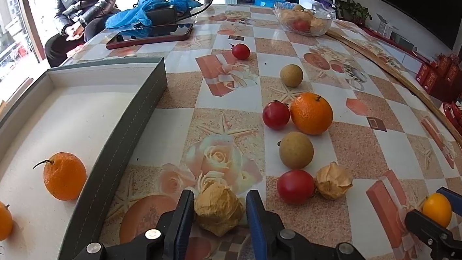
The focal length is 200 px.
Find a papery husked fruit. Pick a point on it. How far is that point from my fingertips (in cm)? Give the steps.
Where the fingertips would meet: pixel (219, 198), depth ≈ 13.1 cm
Papery husked fruit: pixel (219, 212), depth ≈ 10.2 cm
Forward = object depth − fingertip depth = 10.2 − 13.1 = -2.9 cm
Right of the fingertips ≈ 0.0 cm
Down from the fingertips ≈ 0.0 cm
Straight-line distance = √(forward² + right² + down²) = √((-2.9)² + 0.0² + 0.0²) = 2.9 cm
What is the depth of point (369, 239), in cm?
10.3
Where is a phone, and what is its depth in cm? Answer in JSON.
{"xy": [151, 36], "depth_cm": 29.9}
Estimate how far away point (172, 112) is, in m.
0.18
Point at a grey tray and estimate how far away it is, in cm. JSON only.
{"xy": [146, 106], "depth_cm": 16.6}
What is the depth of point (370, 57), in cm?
28.5
